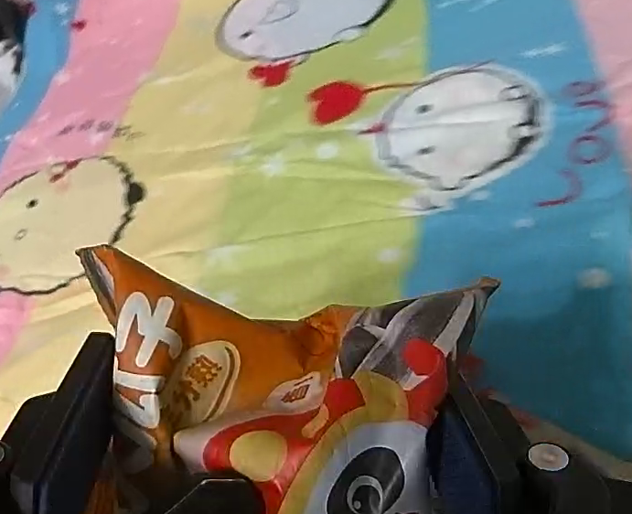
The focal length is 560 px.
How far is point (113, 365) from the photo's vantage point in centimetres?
10.1

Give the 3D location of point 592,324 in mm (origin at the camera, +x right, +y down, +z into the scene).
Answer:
(124, 32, 232)

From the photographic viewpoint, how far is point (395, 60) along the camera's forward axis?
0.376 m

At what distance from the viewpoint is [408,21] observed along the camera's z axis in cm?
39.9

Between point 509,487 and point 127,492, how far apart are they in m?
0.072

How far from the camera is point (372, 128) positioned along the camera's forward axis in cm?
34.4

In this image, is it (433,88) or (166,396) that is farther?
(433,88)

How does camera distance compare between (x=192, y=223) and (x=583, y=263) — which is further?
(x=192, y=223)

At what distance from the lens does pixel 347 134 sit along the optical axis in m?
0.347

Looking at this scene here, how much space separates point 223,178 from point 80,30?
304 mm

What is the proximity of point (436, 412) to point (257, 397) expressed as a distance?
32mm

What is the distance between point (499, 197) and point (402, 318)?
0.203 m

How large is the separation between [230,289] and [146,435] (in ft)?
0.687

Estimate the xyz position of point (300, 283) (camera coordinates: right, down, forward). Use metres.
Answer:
(-0.008, 0.014, 0.295)

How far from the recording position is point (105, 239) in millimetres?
358

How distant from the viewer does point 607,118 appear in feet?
0.955

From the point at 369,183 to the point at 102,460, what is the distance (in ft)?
0.804

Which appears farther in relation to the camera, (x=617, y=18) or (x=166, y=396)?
(x=617, y=18)

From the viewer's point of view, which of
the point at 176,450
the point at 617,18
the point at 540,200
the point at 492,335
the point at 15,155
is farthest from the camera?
the point at 15,155

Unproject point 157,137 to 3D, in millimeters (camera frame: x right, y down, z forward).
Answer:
(-118, -89, 404)

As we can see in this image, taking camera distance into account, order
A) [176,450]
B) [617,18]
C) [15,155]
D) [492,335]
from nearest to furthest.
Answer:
[176,450] < [492,335] < [617,18] < [15,155]

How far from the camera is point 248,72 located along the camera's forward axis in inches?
16.56

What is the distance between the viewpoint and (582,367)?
223mm
